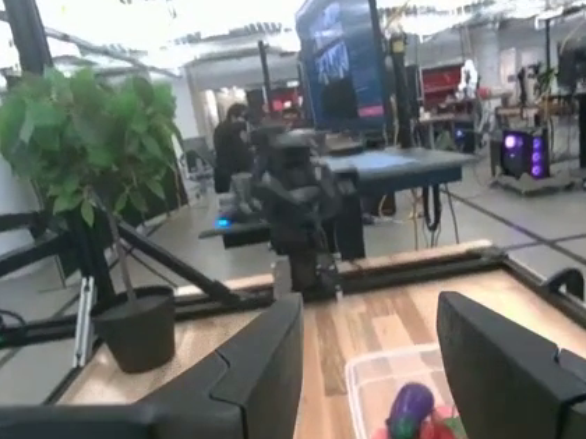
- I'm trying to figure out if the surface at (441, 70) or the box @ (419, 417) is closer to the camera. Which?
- Of the surface at (441, 70) and the box @ (419, 417), nearest the camera position is the box @ (419, 417).
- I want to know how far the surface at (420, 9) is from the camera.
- The camera depth at the surface at (420, 9) is 4.77 m.
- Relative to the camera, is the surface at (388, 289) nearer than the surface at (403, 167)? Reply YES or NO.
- YES
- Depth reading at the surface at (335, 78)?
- In this image, the depth of the surface at (335, 78) is roughly 1.31 m.
